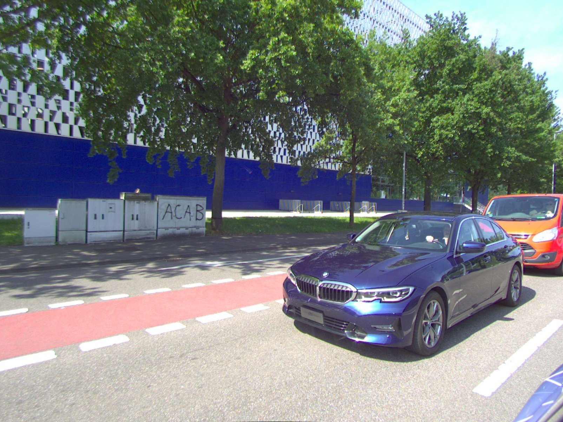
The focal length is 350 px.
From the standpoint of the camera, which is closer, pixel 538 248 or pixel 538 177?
pixel 538 248

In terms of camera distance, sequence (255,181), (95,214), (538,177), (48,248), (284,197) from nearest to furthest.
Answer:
(48,248), (95,214), (255,181), (284,197), (538,177)

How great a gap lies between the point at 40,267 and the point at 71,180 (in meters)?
18.4

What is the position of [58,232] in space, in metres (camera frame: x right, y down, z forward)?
(-7.07, 0.67, 10.97)

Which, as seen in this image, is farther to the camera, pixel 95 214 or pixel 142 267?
pixel 95 214

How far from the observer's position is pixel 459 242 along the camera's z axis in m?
4.68

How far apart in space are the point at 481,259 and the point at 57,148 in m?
26.1

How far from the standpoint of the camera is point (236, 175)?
107ft

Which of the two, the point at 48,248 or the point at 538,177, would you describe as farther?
the point at 538,177

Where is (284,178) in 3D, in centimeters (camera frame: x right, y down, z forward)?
(33, -334, 3671)

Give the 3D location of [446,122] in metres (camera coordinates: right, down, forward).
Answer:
(11.22, -5.80, 23.90)

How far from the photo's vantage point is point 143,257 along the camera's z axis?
9.70 metres

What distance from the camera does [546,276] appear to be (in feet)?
25.9

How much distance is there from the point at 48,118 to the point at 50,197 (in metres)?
8.79

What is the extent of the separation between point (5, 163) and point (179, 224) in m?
15.7

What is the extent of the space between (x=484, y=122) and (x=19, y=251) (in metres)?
29.9

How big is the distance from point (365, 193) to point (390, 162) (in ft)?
72.3

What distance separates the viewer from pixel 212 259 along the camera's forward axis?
994 centimetres

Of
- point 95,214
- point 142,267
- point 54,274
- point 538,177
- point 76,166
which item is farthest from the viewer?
point 538,177

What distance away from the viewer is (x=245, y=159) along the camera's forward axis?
109 ft

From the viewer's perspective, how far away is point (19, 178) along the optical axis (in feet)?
72.0

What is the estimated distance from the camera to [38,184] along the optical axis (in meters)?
22.6

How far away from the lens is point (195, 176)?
2997 centimetres
